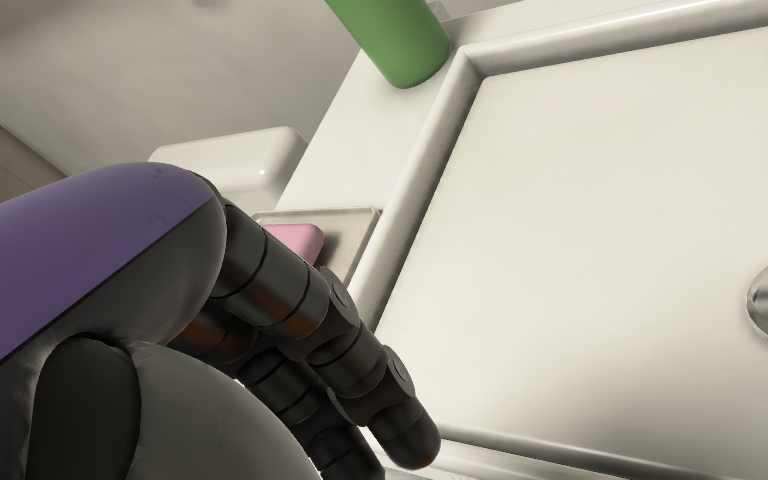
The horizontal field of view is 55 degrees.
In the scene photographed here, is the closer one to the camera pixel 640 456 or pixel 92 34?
pixel 640 456

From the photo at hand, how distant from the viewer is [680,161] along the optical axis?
1.562ft

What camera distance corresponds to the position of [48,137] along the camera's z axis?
2.127m

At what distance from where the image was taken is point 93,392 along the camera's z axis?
0.393 feet

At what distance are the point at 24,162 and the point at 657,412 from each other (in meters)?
2.257

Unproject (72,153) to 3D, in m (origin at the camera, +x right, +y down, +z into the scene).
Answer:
(-0.920, -0.256, 2.161)

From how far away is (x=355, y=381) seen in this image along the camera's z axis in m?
0.284

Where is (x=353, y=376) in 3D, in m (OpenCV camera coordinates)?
(-0.012, 0.053, 0.283)

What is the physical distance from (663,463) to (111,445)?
0.324m

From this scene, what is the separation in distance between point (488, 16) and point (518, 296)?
38.3 centimetres

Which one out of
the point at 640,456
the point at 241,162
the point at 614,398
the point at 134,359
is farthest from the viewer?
the point at 241,162

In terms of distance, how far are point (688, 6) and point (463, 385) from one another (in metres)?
0.319

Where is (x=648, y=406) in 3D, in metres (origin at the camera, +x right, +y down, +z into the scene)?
(0.142, 0.089, 0.392)

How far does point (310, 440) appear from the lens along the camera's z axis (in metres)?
0.308

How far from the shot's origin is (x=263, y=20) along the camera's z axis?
4.243ft

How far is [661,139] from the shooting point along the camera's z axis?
0.496 metres

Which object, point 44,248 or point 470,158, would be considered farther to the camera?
point 470,158

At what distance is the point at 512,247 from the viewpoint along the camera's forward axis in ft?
1.690

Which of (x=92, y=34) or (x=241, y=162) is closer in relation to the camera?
(x=241, y=162)

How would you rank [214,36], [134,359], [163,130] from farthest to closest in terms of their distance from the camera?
[163,130] > [214,36] > [134,359]

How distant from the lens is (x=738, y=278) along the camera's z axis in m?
0.406

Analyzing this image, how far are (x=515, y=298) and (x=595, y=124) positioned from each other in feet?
0.498

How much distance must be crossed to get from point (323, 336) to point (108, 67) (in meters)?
1.556
